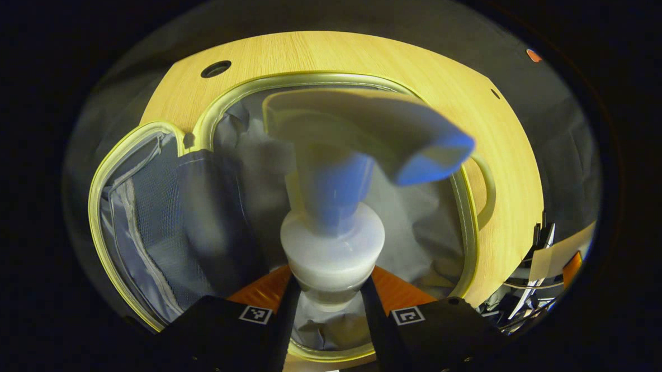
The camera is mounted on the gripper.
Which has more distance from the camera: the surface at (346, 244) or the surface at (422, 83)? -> the surface at (422, 83)
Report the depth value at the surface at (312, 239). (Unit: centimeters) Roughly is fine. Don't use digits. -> eight centimetres
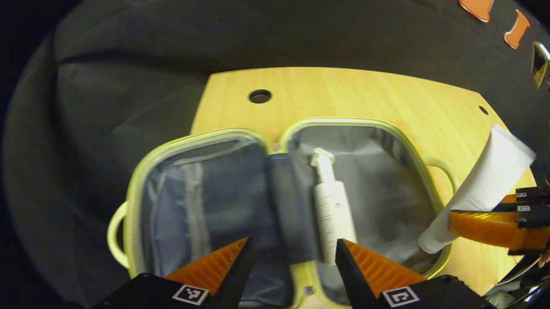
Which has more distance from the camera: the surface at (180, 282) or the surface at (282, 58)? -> the surface at (282, 58)
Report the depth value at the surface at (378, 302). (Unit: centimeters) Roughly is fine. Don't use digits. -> five centimetres
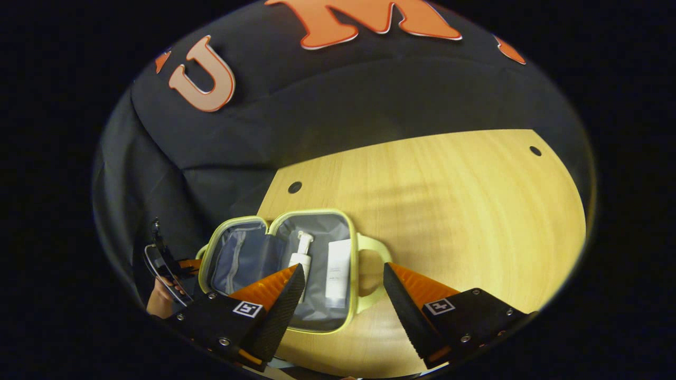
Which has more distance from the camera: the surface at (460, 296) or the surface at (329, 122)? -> the surface at (329, 122)
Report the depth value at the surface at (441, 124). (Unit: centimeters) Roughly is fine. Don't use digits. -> thirty-nine centimetres
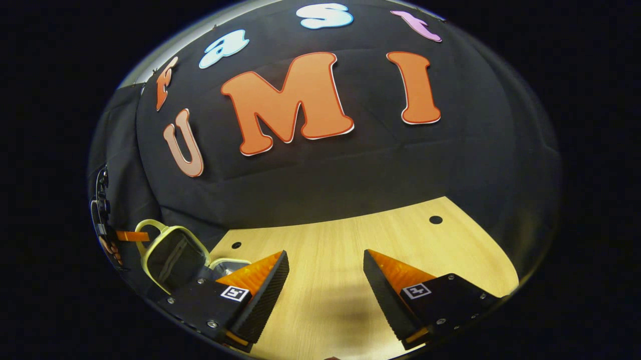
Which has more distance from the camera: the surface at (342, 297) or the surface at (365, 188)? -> the surface at (365, 188)
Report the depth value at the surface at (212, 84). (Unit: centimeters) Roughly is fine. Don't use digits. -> thirty-four centimetres
